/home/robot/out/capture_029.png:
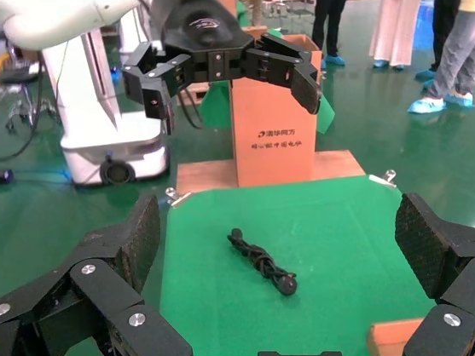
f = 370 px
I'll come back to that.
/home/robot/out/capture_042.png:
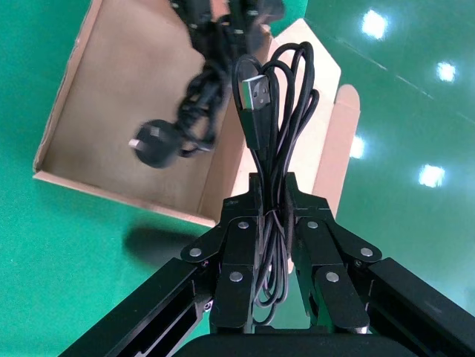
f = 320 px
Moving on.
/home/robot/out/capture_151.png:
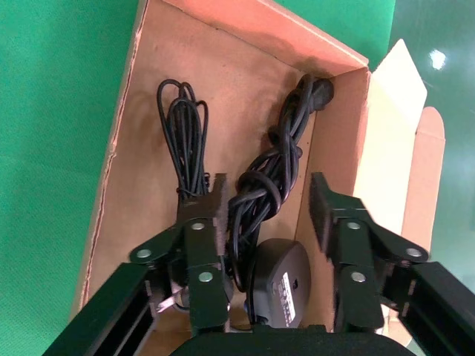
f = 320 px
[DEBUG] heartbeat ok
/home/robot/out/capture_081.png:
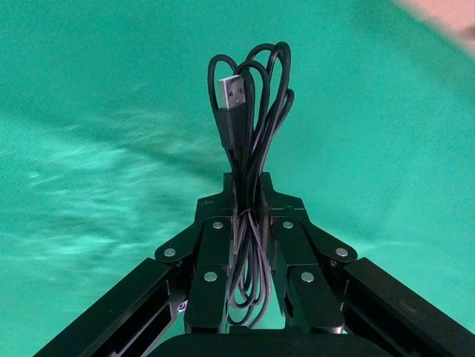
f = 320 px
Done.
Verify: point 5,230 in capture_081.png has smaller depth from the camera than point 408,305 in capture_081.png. no
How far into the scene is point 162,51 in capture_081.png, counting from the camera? 0.2 meters
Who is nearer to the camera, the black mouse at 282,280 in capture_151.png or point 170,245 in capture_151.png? point 170,245 in capture_151.png
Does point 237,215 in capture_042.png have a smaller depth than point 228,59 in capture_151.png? yes
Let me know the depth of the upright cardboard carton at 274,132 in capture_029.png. 1.8 meters
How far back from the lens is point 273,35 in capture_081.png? 0.2 meters
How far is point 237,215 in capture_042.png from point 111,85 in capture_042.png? 0.3 meters
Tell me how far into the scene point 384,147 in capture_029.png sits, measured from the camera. 2.6 meters
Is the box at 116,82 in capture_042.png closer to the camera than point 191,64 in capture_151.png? no
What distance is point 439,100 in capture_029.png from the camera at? 3.0 meters
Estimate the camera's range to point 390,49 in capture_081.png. 0.2 meters
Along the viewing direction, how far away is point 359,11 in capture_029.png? 5.9 meters
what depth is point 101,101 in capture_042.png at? 0.3 meters
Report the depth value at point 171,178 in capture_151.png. 0.2 meters
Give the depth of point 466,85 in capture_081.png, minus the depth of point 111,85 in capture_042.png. -0.1 meters
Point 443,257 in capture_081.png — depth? 0.3 meters
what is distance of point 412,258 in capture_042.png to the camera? 0.6 meters
